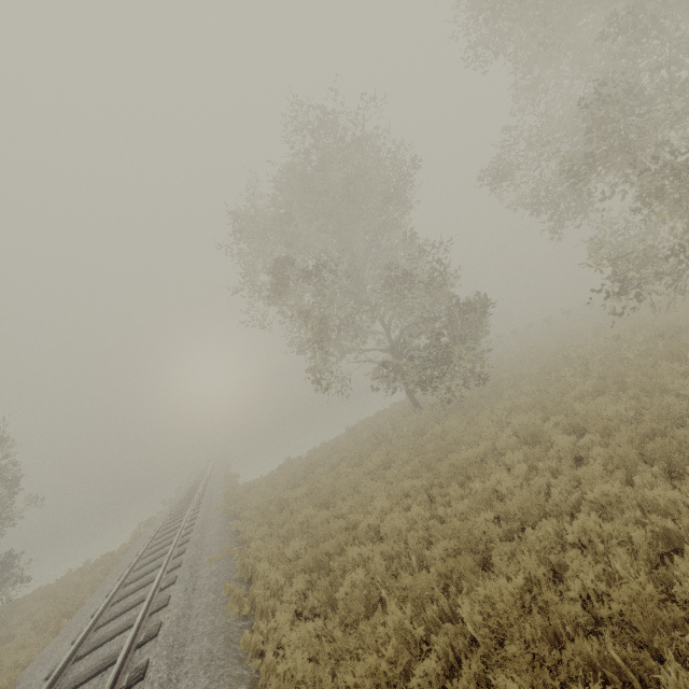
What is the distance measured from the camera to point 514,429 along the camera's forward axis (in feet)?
36.0

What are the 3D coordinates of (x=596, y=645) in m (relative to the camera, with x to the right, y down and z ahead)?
(2.57, 3.07, 3.51)

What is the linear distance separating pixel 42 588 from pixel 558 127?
3436 centimetres

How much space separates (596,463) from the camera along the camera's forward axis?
6.35 meters

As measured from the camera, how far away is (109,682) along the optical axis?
18.9 feet

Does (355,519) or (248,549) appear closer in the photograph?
(355,519)

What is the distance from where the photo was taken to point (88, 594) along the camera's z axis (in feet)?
43.5

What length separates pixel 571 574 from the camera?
176 inches

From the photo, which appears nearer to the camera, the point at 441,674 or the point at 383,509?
the point at 441,674

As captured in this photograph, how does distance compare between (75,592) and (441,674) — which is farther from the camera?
(75,592)

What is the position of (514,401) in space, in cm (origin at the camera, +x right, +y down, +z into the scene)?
(653, 218, 1327)

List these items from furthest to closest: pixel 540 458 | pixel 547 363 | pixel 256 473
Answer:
1. pixel 256 473
2. pixel 547 363
3. pixel 540 458

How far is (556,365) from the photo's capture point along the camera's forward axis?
14.7 meters

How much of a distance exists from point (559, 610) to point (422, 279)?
14274 millimetres

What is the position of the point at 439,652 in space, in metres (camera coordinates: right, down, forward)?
(1.21, 3.92, 4.38)

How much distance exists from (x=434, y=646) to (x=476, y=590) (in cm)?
95

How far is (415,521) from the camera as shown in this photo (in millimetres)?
7836

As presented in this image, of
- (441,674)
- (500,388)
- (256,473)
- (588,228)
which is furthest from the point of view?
(588,228)

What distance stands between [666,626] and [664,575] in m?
0.72

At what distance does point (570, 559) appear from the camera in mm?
4570
